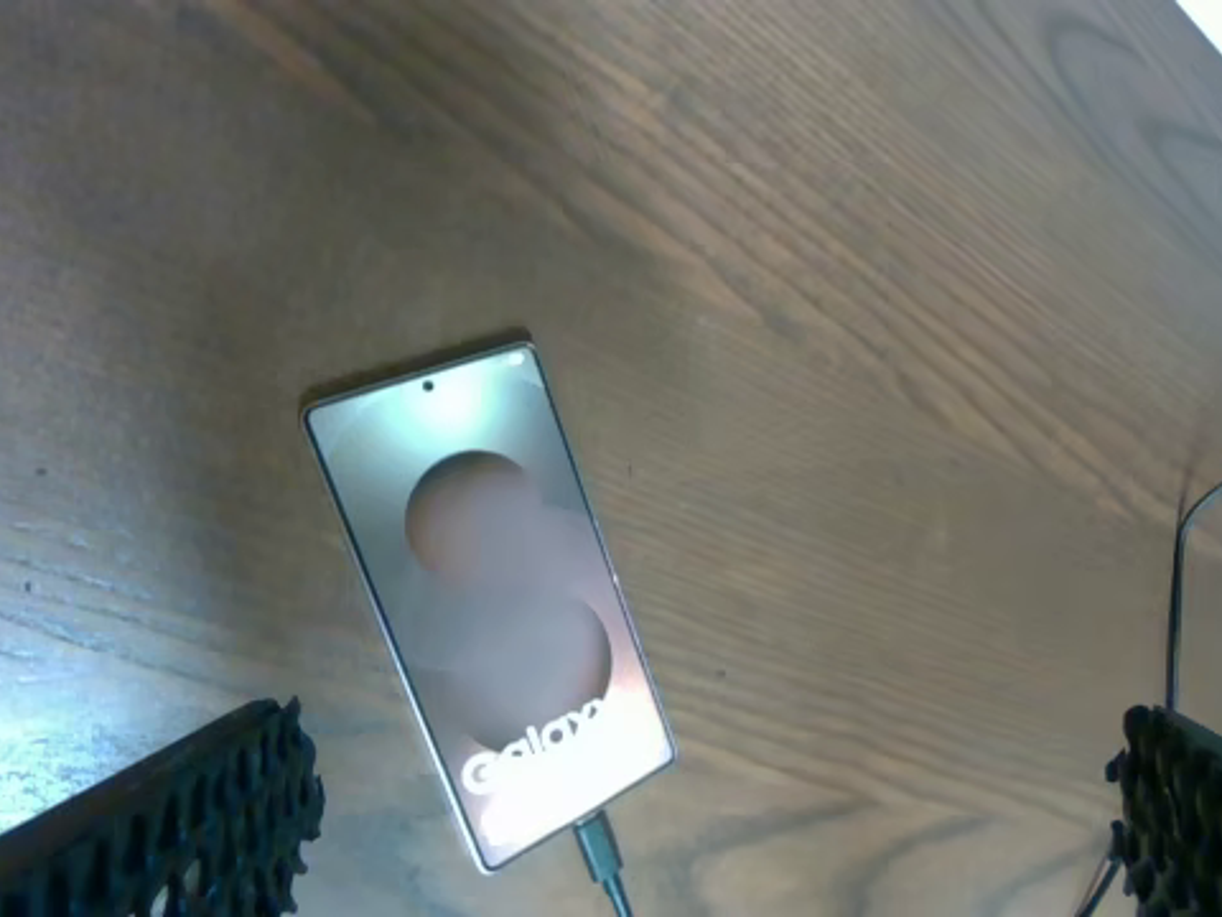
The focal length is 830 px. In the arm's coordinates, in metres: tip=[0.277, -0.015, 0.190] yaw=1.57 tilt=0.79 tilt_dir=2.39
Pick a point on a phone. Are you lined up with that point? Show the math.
Phone: at (439, 444)
Going straight down, the gripper lands at: (372, 610)
Offset right in the picture ≈ 0.017 m
Offset up in the picture ≈ 0.053 m
Picture right, in the arm's axes = (cos(yaw), sin(yaw)) = (cos(1.57), sin(1.57)) = (0.001, 1.000)
Picture up, in the arm's axes = (-sin(yaw), cos(yaw)) = (-1.000, 0.001)
Move = offset right × picture right + offset up × picture up = 0.017 × (0.001, 1.000) + 0.053 × (-1.000, 0.001) = (-0.053, 0.017) m
Goal = tip + move = (0.277, -0.015) + (-0.053, 0.017) = (0.224, 0.002) m
Distance to move = √((-0.053)² + 0.017²) = 0.056 m
Lined up (within 0.02 m)? 0.056 ≥ 0.02, so no
